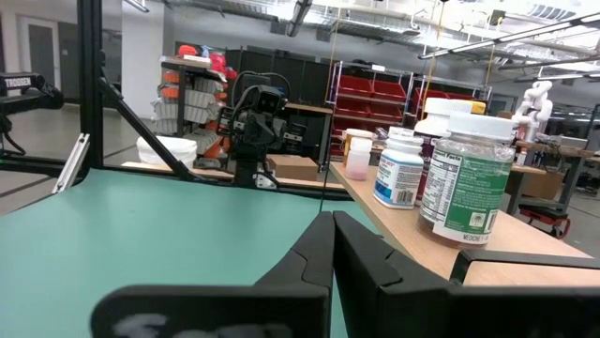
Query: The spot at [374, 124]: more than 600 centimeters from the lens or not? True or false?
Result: false
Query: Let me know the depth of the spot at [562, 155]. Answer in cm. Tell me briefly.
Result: Relative to the camera, the spot at [562, 155] sits at a depth of 293.4 centimeters.
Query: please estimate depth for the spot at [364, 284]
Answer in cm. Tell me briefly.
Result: The spot at [364, 284] has a depth from the camera of 6.7 centimeters.
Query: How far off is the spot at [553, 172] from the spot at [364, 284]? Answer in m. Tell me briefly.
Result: Measured in 3D, the distance from the spot at [364, 284] to the spot at [553, 172] is 3.702 meters.
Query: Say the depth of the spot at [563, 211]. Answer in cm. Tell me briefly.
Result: In this image, the depth of the spot at [563, 211] is roughly 299.6 centimeters.
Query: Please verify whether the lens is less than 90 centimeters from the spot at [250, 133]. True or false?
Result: true
